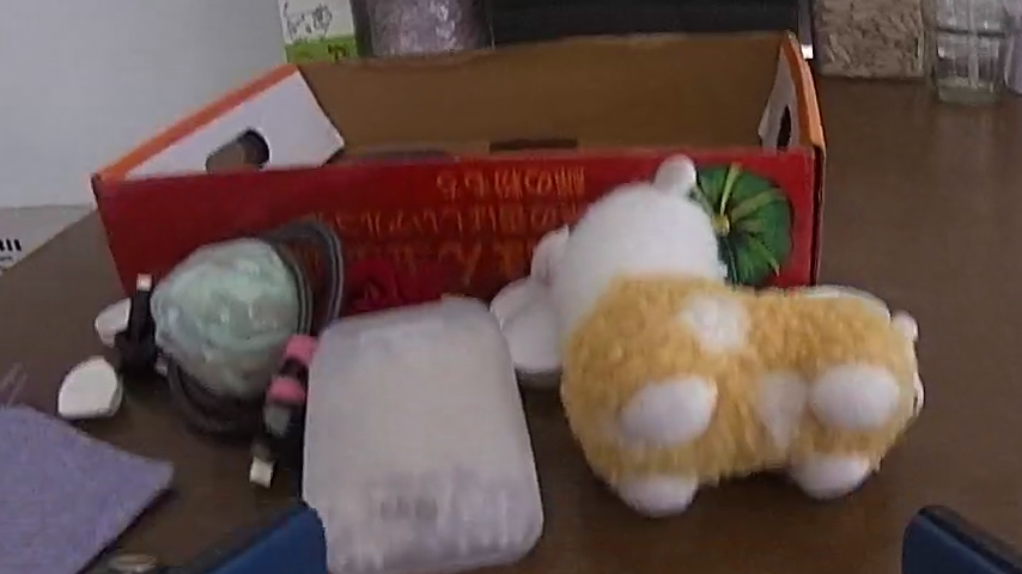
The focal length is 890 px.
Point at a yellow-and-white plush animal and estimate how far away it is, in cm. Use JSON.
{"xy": [736, 371], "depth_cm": 24.0}
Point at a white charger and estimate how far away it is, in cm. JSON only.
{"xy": [90, 389], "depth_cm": 31.6}
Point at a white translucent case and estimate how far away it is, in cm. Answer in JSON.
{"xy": [425, 443], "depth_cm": 23.1}
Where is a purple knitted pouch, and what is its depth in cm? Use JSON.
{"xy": [0, 490], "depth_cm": 26.5}
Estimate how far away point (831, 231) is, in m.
0.43
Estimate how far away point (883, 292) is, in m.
0.37
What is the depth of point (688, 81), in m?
0.54
